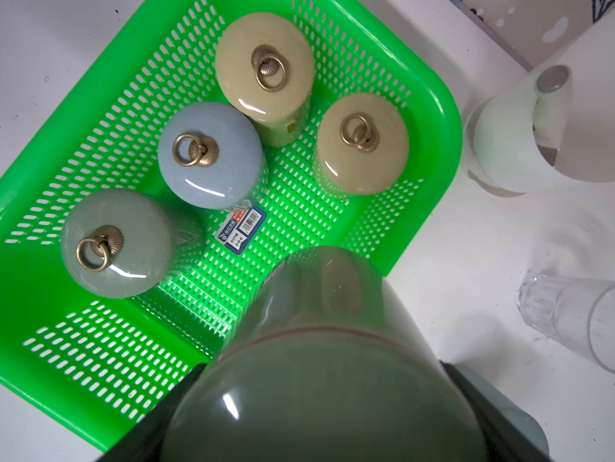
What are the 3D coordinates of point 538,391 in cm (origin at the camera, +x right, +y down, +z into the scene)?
(30.5, 19.7, 32.5)

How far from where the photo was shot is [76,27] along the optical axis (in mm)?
284

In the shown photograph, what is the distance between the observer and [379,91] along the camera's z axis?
0.241 metres

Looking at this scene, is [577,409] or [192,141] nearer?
[192,141]

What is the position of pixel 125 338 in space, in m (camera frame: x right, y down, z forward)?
(-0.176, 0.098, 0.263)

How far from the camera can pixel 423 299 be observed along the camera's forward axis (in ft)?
1.027

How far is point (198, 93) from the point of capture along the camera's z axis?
25.2 centimetres

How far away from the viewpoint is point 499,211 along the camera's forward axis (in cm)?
31.9

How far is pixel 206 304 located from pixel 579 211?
1.601 feet

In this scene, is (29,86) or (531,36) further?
(531,36)

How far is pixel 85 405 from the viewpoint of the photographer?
8.06 inches

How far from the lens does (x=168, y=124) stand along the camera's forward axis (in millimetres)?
201

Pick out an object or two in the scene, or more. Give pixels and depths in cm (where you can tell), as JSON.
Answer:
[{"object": "clear glass", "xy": [590, 323]}, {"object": "bright green basket", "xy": [31, 360], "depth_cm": 20.5}]

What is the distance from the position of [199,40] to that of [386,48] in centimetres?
15.8

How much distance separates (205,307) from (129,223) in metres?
0.126

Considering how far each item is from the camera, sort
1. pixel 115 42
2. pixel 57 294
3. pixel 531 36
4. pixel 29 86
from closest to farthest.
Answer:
pixel 115 42 < pixel 57 294 < pixel 29 86 < pixel 531 36

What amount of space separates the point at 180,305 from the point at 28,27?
30.9 centimetres

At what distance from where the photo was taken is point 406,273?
1.021 ft
